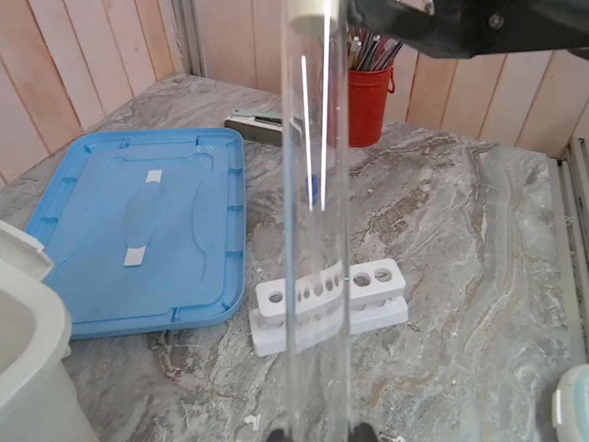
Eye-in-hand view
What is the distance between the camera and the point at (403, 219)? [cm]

50.6cm.

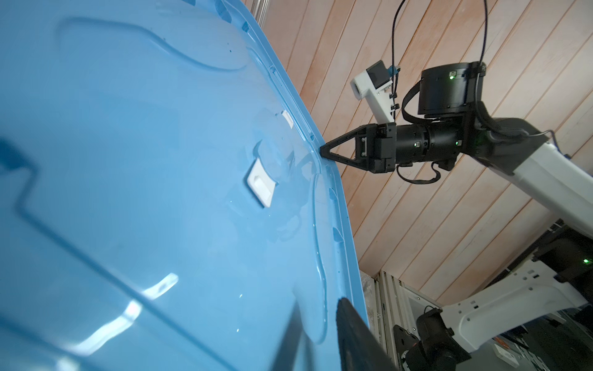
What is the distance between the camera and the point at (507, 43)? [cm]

52.1cm.

